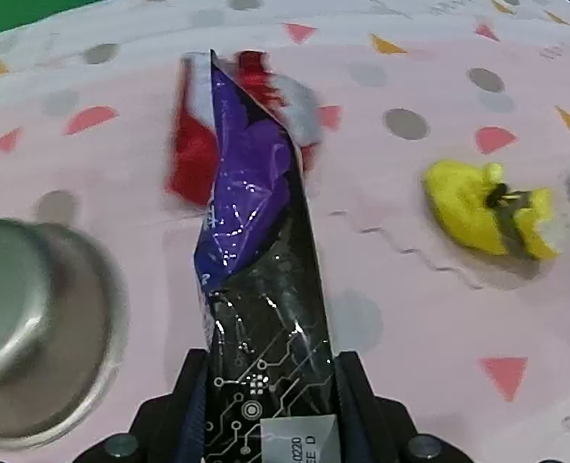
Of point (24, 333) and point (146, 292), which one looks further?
point (146, 292)

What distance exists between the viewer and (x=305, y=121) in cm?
25.4

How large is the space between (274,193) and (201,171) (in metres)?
0.10

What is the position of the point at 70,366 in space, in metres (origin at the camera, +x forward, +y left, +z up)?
(0.172, 0.094, -0.059)

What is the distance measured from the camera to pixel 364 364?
19.6 centimetres

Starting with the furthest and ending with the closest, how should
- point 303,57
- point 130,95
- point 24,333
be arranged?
point 303,57, point 130,95, point 24,333

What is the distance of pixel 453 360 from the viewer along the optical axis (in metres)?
0.20

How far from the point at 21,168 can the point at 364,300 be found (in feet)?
0.76

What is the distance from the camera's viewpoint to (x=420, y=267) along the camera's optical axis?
0.23 meters

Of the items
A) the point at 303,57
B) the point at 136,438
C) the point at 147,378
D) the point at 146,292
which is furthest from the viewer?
the point at 303,57

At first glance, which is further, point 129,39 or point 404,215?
point 129,39

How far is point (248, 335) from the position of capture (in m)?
0.11

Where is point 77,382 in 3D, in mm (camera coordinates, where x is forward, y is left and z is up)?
(176, 93, -68)

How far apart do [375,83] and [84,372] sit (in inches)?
10.49

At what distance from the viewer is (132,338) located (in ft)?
0.65

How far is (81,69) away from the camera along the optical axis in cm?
31.2

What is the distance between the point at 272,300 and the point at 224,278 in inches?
0.57

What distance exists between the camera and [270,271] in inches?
4.59

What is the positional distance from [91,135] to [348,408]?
253 millimetres

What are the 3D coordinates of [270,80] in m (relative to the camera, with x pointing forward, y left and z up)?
(0.265, 0.009, 0.095)

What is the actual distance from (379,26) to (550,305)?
27.0 centimetres

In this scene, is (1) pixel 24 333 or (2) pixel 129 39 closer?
(1) pixel 24 333

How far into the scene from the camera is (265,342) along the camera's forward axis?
108 millimetres
